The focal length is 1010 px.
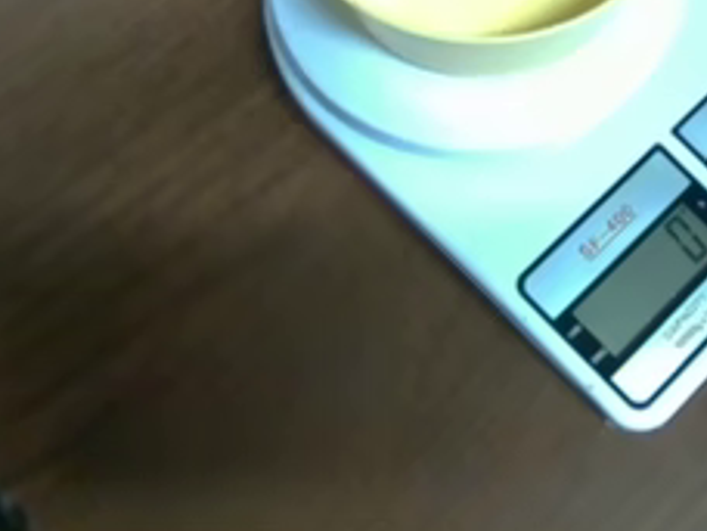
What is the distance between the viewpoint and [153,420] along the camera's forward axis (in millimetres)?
336

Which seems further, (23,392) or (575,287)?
(23,392)

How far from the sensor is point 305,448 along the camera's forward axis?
32.6 centimetres

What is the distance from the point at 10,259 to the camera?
0.361 meters

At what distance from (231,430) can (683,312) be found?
14.7 cm

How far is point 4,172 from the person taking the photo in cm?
37.2

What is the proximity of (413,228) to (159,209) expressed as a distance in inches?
3.45

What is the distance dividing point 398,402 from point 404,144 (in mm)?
82

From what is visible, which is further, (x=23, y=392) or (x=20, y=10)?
(x=20, y=10)

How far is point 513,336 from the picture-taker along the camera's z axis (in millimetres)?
326

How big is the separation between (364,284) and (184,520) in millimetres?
91

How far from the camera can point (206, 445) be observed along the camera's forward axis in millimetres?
331

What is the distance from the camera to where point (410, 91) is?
313mm

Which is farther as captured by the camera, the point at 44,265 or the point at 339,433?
the point at 44,265

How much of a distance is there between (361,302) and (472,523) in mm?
79

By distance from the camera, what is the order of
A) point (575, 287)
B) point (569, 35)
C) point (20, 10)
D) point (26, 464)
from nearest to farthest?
point (569, 35) < point (575, 287) < point (26, 464) < point (20, 10)

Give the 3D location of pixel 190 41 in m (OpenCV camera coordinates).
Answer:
(-0.058, -0.082, 0.377)

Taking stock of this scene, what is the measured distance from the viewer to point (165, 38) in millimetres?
379

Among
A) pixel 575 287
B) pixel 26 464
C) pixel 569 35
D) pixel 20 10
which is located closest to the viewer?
pixel 569 35

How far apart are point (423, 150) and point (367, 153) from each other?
2.0cm

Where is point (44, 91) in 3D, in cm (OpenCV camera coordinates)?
(-10.9, -6.3, 38.0)

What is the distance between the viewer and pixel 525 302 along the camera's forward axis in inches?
12.09

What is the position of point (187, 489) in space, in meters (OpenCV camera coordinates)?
(-0.049, 0.068, 0.328)
